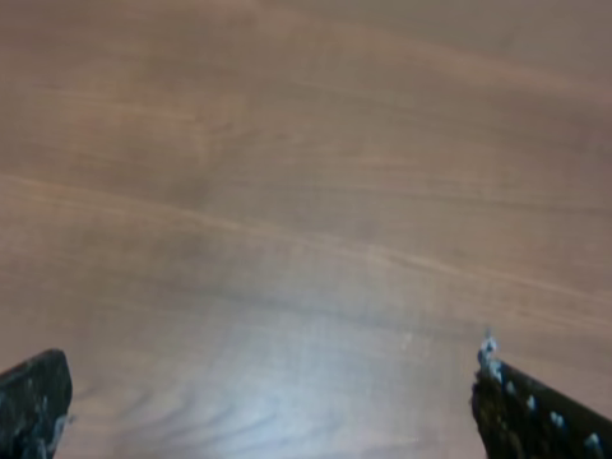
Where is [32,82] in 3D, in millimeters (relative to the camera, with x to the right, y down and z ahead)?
(-291, -157, 419)

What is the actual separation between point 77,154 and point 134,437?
0.862 ft

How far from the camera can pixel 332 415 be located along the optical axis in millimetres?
318

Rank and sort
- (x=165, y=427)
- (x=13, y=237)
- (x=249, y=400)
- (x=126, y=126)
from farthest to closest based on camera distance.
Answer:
(x=126, y=126) → (x=13, y=237) → (x=249, y=400) → (x=165, y=427)

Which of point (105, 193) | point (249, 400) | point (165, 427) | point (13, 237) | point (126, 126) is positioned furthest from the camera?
point (126, 126)

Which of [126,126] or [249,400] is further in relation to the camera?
[126,126]

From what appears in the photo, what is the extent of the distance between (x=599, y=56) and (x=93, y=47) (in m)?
0.701

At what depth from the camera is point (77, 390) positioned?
0.931ft

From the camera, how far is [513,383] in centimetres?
8.4

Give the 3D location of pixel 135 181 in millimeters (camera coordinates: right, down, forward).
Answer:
(-162, -45, 384)

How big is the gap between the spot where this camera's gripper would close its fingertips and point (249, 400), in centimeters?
23.7

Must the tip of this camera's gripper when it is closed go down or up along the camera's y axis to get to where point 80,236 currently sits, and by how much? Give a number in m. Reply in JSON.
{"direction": "up", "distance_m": 0.028}

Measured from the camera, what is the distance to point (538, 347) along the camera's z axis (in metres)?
0.391

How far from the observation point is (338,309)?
0.364 metres

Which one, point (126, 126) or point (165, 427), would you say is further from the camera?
point (126, 126)

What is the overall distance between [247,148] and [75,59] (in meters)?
0.226

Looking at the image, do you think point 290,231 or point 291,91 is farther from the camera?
point 291,91

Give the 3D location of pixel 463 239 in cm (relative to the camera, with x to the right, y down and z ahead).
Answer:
(16.1, 1.0, 43.8)

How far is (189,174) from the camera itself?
403 mm

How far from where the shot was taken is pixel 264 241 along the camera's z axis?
0.383 m

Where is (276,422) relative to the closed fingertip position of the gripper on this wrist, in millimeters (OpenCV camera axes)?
(-15, 109, 210)

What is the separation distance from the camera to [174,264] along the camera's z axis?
0.350 meters

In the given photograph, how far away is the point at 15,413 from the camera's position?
7.3cm

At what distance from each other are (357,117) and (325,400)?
323 mm

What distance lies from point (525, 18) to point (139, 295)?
62.2 cm

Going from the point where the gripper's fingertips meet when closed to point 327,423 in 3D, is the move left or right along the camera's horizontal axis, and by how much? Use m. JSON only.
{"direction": "right", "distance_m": 0.023}

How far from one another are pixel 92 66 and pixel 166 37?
0.101 metres
